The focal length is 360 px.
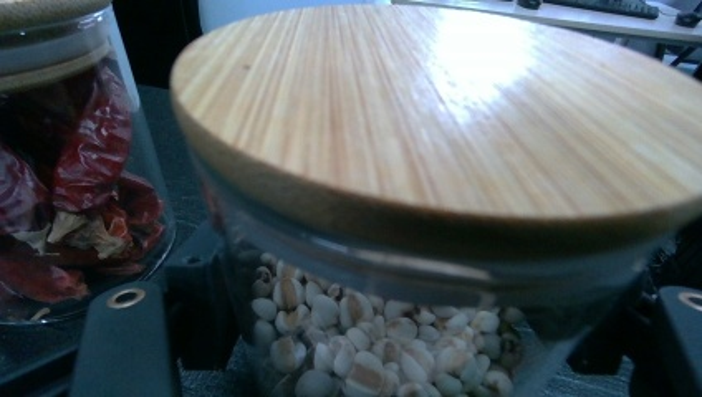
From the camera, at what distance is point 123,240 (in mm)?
115

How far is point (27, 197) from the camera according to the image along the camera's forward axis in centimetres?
9.1

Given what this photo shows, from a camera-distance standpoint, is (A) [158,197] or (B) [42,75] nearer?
(B) [42,75]

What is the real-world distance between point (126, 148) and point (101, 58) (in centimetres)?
2.6

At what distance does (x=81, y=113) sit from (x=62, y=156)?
0.51 inches

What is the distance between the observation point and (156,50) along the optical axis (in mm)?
1365

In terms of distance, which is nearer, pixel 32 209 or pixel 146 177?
pixel 32 209

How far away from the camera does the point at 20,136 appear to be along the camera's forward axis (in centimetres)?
9.2

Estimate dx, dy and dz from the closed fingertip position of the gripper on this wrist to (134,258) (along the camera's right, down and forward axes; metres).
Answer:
(-0.082, 0.014, 0.009)

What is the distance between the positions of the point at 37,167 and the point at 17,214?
1.3cm

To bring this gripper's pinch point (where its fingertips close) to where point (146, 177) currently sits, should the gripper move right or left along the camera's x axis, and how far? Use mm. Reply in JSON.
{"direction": "left", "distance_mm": 78}

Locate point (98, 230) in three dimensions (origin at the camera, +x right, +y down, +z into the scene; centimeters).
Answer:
(-7.5, 1.0, 10.6)

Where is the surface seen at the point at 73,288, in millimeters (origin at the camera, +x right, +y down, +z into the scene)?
(-84, 27, 108)

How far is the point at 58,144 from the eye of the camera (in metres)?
0.098

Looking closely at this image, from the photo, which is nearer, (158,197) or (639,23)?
(158,197)

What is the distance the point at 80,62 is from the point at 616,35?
1405 mm

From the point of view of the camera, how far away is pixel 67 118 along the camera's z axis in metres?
0.097

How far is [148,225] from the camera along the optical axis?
12.4 centimetres

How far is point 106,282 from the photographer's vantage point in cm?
11.6

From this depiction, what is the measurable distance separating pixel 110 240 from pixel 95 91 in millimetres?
44

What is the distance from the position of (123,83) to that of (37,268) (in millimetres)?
59

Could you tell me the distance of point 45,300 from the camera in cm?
10.7

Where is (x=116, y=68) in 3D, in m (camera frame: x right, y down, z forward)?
(-0.068, -0.038, 0.104)

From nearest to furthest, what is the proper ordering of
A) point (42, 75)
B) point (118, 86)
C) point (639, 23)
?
point (42, 75), point (118, 86), point (639, 23)

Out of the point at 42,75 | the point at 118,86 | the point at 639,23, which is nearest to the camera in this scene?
the point at 42,75

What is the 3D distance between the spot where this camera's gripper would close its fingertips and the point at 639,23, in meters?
1.439

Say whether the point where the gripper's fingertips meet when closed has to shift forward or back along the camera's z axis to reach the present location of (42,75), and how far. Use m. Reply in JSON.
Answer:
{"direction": "back", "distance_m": 0.029}
